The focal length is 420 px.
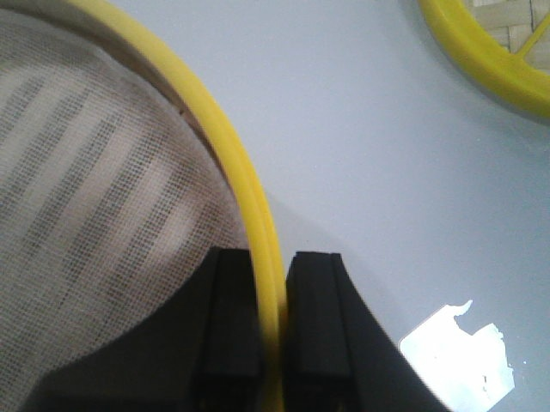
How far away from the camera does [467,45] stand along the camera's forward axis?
0.826 feet

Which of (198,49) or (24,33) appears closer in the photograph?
(24,33)

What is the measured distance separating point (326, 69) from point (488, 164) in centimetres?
11.3

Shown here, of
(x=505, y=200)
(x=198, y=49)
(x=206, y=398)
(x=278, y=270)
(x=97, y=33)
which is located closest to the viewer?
(x=206, y=398)

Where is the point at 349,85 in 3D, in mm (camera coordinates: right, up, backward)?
(46, 64, -264)

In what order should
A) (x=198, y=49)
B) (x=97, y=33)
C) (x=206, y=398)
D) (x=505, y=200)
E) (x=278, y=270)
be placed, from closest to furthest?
(x=206, y=398) → (x=278, y=270) → (x=97, y=33) → (x=505, y=200) → (x=198, y=49)

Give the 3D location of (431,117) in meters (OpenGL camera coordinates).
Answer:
(0.095, 0.043, -0.259)

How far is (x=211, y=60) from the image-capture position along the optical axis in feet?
0.875

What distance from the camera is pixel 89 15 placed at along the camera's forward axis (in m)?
0.113

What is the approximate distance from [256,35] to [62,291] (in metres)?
0.195

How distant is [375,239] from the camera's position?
238 mm

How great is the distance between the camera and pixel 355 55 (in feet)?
0.885

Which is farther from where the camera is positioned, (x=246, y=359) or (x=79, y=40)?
(x=79, y=40)

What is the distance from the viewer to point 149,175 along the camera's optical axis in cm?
14.9

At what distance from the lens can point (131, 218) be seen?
0.481 ft

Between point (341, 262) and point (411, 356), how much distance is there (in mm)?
141

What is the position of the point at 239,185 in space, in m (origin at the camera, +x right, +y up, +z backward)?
(-0.009, 0.000, -0.098)

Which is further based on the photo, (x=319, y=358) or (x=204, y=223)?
(x=204, y=223)

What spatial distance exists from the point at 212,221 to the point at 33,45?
0.093m

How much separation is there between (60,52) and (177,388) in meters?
0.137

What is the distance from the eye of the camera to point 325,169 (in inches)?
9.78

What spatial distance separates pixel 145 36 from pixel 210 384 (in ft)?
0.269

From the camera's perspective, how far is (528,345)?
8.82 inches
